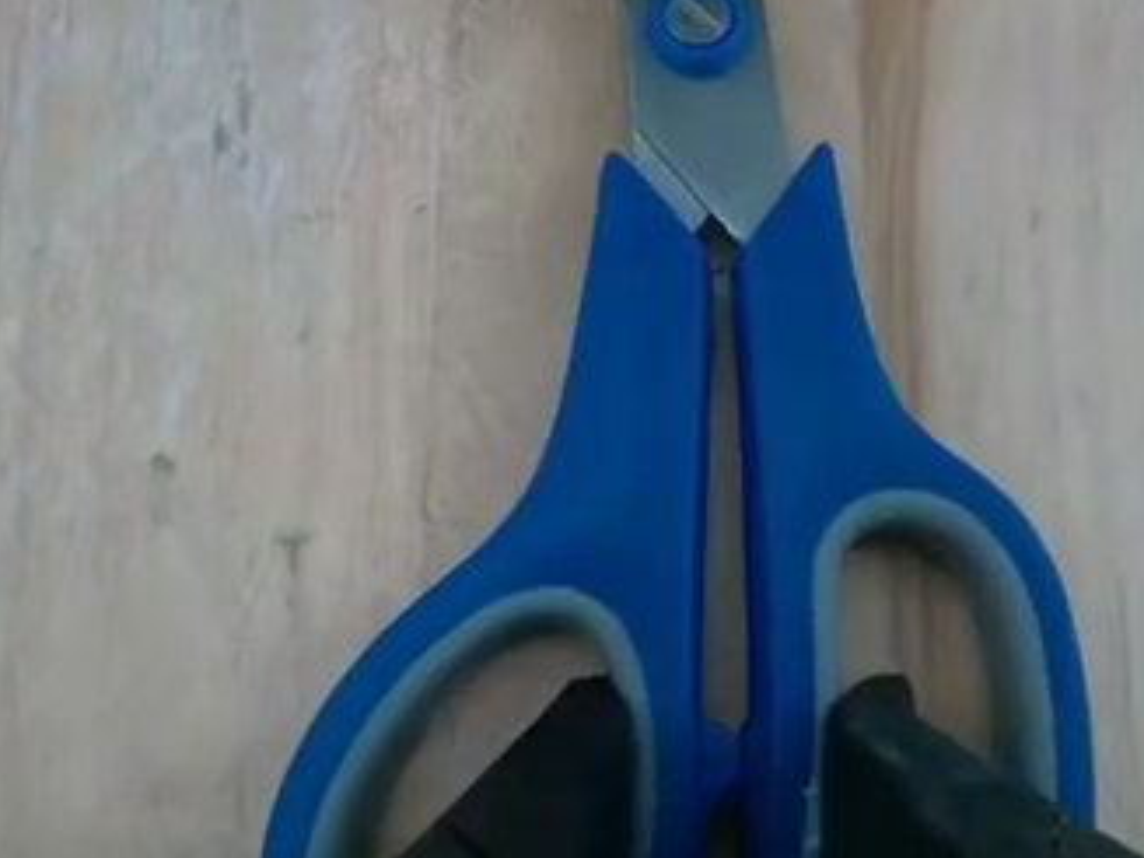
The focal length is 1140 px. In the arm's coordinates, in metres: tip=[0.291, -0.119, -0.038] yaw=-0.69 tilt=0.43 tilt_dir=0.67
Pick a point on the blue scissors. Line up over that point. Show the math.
Blue scissors: pixel (701, 628)
Spot straight below the gripper: (708, 717)
Error right in the image ≈ -0.005 m
Error up in the image ≈ 0.009 m
Image right, in the arm's axes = (cos(yaw), sin(yaw)) = (cos(-0.69), sin(-0.69)) = (0.771, -0.637)
Image up, in the arm's axes = (-sin(yaw), cos(yaw)) = (0.637, 0.771)
Move = error right × image right + error up × image up = -0.005 × (0.771, -0.637) + 0.009 × (0.637, 0.771) = (0.002, 0.010) m
Goal = tip + move = (0.291, -0.119) + (0.002, 0.010) = (0.293, -0.109) m
Length of the move = √(0.002² + 0.010²) = 0.010 m
Already lined up (within 0.02 m)? 0.010 < 0.02, so yes
